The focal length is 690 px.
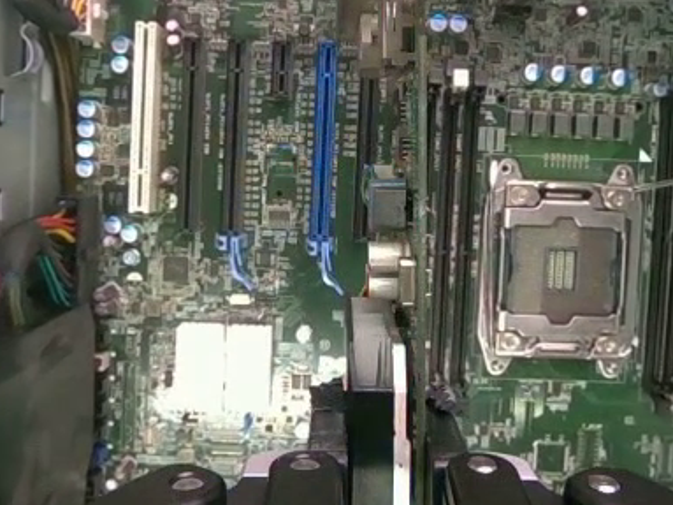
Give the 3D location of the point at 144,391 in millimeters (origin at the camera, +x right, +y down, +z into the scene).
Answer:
(-90, 65, 334)

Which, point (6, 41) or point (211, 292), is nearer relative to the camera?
point (6, 41)

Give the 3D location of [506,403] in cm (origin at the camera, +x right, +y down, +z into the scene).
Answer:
(8.2, 7.2, 33.7)

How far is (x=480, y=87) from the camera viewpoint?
313mm

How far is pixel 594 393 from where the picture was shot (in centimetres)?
33.7

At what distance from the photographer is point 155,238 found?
12.80 inches

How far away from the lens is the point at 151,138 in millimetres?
312

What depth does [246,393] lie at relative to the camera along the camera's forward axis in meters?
0.33

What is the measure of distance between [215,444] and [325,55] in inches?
7.49

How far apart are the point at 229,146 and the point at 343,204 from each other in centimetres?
6.0

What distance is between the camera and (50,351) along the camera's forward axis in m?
0.26

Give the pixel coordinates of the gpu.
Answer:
(383, 273)

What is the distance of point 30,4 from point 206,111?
8.9 centimetres

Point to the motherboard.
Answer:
[245,365]

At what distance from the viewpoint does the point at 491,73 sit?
1.042 ft

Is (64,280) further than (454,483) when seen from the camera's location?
Yes

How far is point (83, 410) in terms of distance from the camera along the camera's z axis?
30.5cm

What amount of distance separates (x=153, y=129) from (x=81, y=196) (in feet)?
0.14
